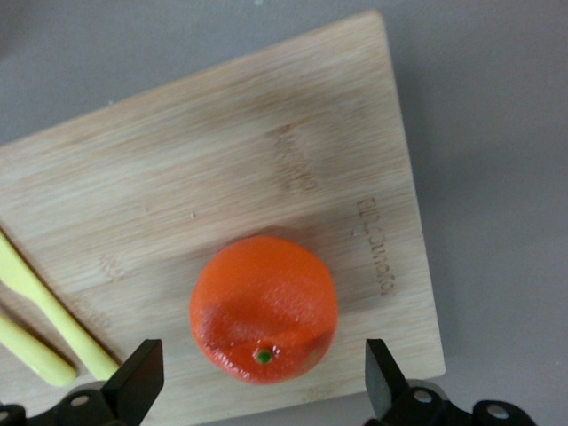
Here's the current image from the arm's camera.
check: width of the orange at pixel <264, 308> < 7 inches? yes
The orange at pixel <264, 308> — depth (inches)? ~6.0 inches
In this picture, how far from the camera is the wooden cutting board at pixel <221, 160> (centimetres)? ~17.3 centimetres
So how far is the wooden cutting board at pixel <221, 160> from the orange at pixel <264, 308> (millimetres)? ~76 millimetres
